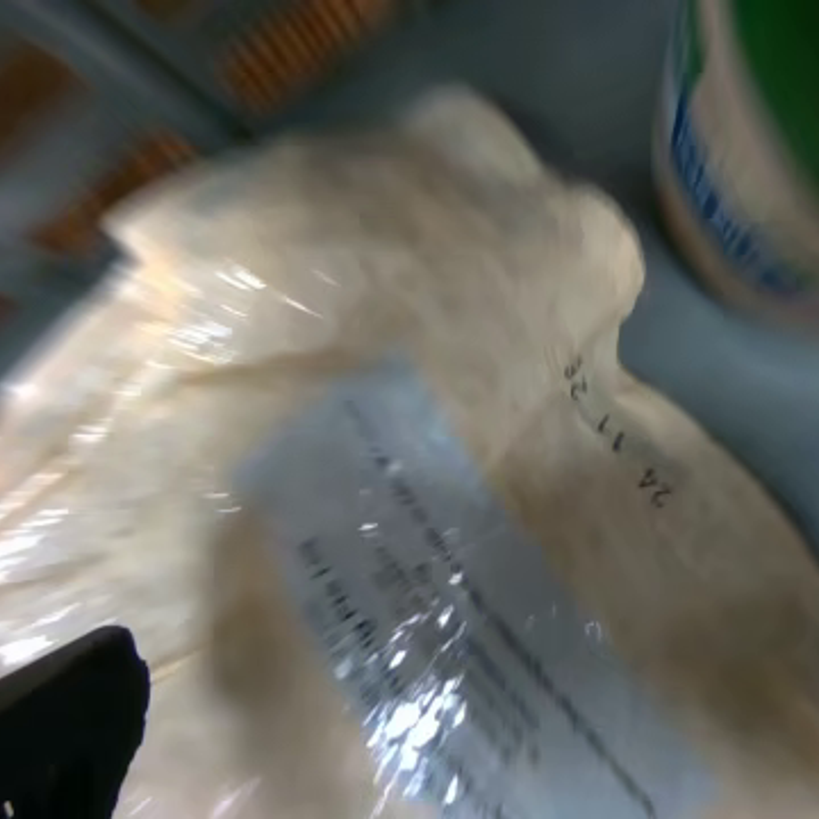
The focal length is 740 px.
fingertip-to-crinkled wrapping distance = 2.7 in
